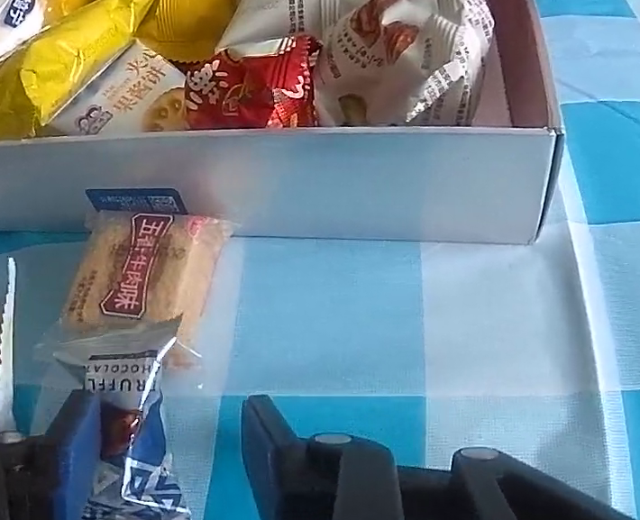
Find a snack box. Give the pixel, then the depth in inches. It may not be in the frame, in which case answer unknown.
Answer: (266,184), 7.6 inches
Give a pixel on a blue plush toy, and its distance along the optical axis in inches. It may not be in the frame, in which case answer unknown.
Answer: unknown
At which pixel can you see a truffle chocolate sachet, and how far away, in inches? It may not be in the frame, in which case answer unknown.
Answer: (126,427), 5.3 inches
